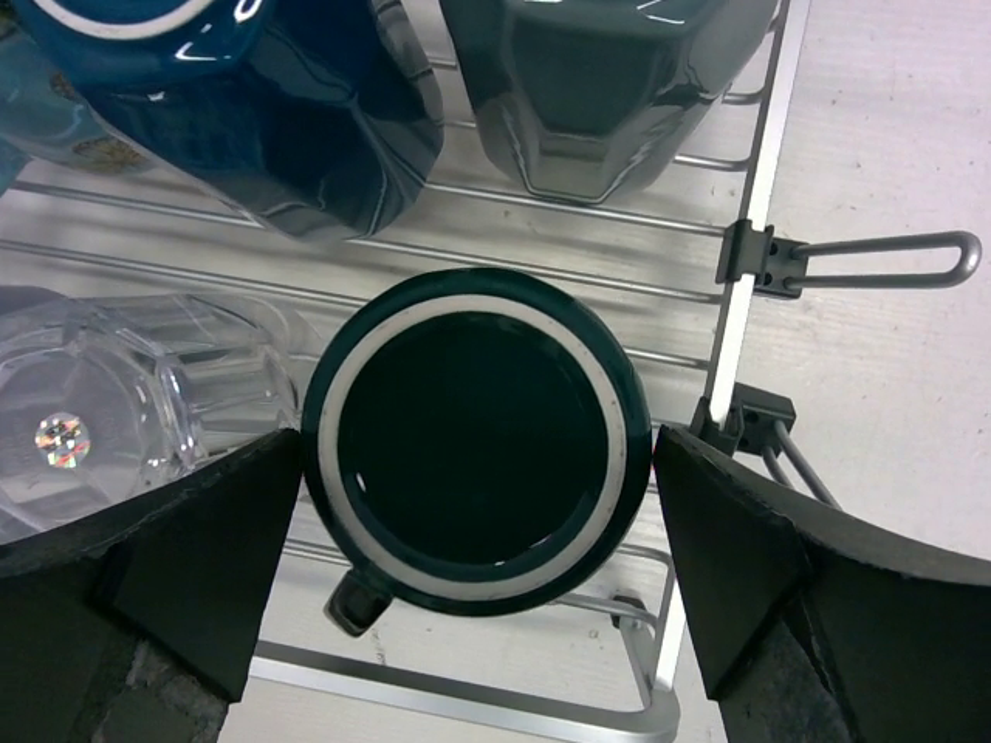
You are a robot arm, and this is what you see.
Prompt: Determine the physical width of the dark green mug near (473, 441). Give it in mm. Reply in plain English.
Response: The dark green mug near (473, 441) is approximately 80 mm in width.

Prompt: Which is at a greater distance from the camera, the faceted tumbler or the blue mug near (234, 93)? Reply in plain English.
Response: Looking at the faceted tumbler and the blue mug near (234, 93), the one further back is the faceted tumbler.

Prompt: need distance the grey-green mug near (604, 79) to the blue mug near (234, 93)
Give it in mm. Reply in plain English.
Response: Straight-line distance, the grey-green mug near (604, 79) to the blue mug near (234, 93): 74 mm.

Prompt: Could you estimate how far the dark green mug near (473, 441) is from the camera? Give it in mm. Reply in plain English.
Response: The depth of the dark green mug near (473, 441) is 138 mm.

